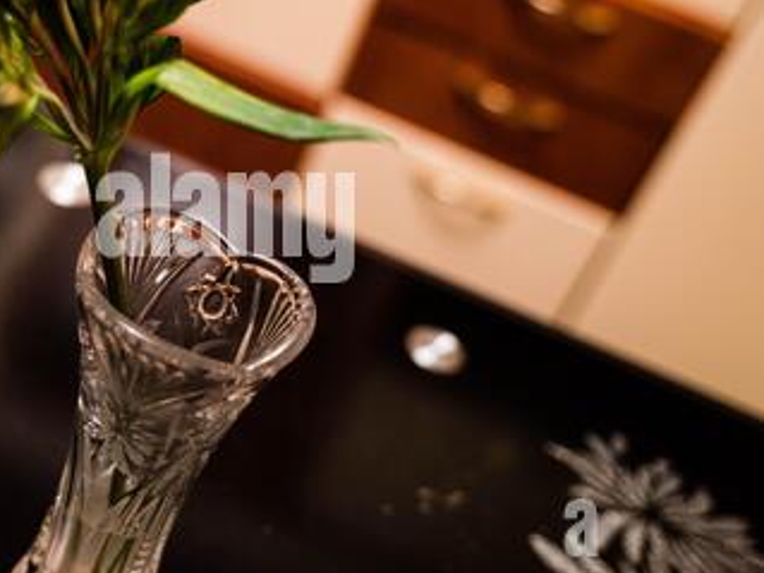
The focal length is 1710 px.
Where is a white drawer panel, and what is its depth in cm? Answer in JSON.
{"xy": [463, 214], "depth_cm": 191.8}
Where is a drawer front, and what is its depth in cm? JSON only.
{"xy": [549, 20], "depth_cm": 176.9}
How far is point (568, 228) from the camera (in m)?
1.88
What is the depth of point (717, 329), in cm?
187.9
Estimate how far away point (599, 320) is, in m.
1.92
